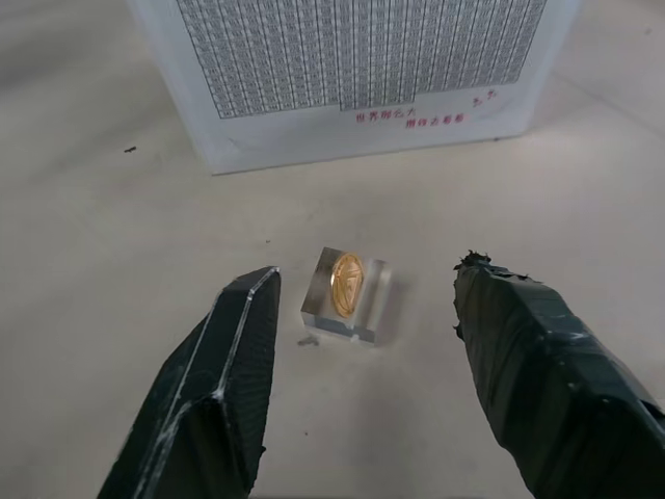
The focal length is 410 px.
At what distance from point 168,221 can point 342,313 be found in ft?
0.319

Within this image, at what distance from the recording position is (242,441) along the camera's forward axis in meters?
0.066

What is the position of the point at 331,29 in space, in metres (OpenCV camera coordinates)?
(0.001, -0.083, 0.157)

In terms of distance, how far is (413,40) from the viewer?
6.41 inches

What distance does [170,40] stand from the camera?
15.3cm

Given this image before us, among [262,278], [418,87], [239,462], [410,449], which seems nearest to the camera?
[239,462]

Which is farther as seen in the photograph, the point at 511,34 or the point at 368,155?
the point at 368,155

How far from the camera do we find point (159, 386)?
0.207 feet

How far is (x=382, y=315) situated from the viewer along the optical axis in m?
0.160

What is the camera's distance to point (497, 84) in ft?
0.595

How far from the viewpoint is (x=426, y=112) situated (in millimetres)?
191

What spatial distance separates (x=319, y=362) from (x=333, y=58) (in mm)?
120

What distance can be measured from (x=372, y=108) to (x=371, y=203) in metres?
0.043

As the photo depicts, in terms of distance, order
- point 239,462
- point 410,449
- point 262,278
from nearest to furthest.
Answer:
point 239,462
point 262,278
point 410,449

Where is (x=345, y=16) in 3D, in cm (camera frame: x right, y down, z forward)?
(0.6, -8.6, 15.3)

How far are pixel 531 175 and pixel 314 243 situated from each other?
11.0 centimetres

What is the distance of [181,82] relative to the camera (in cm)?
16.8

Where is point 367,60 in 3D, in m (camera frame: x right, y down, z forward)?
(0.016, -0.076, 0.168)

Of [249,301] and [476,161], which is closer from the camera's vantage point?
[249,301]

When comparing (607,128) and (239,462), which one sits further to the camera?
(607,128)

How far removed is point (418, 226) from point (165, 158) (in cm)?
13.5

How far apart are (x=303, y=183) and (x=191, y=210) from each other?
0.056 m

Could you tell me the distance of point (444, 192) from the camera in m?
0.195
